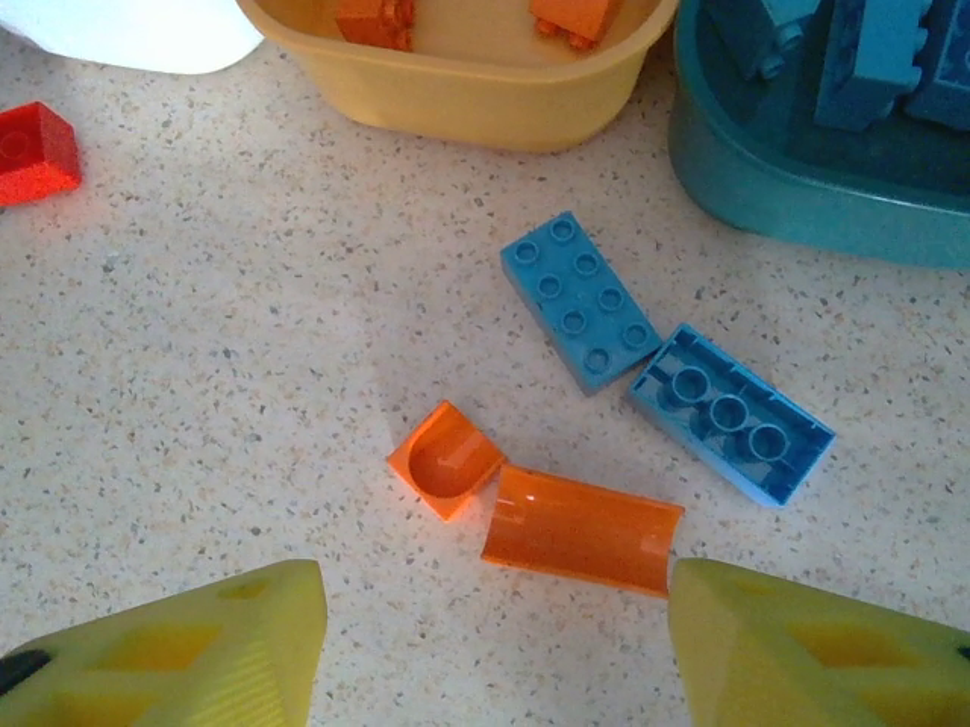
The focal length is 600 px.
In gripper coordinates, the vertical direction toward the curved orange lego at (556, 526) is down.
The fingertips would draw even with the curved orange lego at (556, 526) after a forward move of 86 mm.
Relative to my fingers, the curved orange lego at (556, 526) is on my right.
